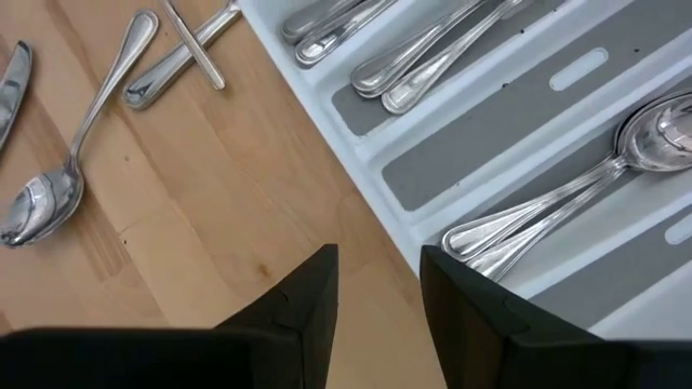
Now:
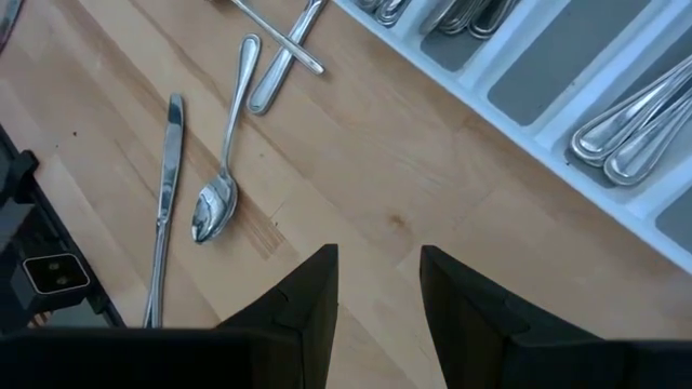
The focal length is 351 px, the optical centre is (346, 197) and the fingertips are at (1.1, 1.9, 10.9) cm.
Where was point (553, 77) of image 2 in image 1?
[445, 171]
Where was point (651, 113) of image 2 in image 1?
[509, 232]
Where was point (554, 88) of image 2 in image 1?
[444, 181]
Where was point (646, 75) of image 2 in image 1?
[515, 195]
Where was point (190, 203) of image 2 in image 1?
[10, 192]
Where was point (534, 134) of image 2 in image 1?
[414, 223]
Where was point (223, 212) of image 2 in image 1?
[54, 215]
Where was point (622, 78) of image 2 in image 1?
[495, 194]
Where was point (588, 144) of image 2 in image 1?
[455, 246]
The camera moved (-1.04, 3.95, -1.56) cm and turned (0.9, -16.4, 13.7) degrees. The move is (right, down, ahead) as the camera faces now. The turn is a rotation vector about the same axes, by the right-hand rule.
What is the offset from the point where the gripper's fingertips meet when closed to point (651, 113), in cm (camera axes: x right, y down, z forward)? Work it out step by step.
Match in image 1: (509, 232)
Lens distortion: small
Without the rotation = (509, 232) rotated by (-0.9, 16.4, -13.7) degrees = (659, 184)
Disparity in y = 184 - 113 = 71 px
Pixels from centre = 184 - 197 = -13 px
Depth = (focal length * move down - pixels from centre * move ahead) / disparity = (351 * 3.95 - (-13) * (-1.56)) / 71 = (1386.45 - 20.28) / 71 = 1366.17 / 71 = 19.2 cm
Right of the camera ≈ 16.9 cm
Down from the camera ≈ -4.6 cm
From the fingertips = (right, down, depth) - fingertips = (16.9, -4.6, 19.2) - (1.1, 1.9, 10.9) = (15.8, -6.5, 8.3) cm
Would the fingertips close on that exact spot? no
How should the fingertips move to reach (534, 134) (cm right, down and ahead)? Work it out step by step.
Match in image 1: (414, 223)
Lens distortion: small
Without the rotation = (414, 223) rotated by (-0.9, 16.4, -13.7) degrees = (532, 200)
Disparity in y = 200 - 134 = 66 px
Pixels from centre = 200 - 197 = 3 px
Depth = (focal length * move down - pixels from centre * move ahead) / disparity = (351 * 3.95 - 3 * (-1.56)) / 66 = (1386.45 - (-4.68)) / 66 = 1391.13 / 66 = 21.1 cm
Right of the camera = (x - centre x) * depth / focal length = (534 - 346) * 21.1 / 351 = 11.3 cm
Down from the camera = (y - centre y) * depth / focal length = (134 - 197) * 21.1 / 351 = -3.8 cm
From the fingertips = (right, down, depth) - fingertips = (11.3, -3.8, 21.1) - (1.1, 1.9, 10.9) = (10.2, -5.7, 10.2) cm
Would the fingertips close on that exact spot? no
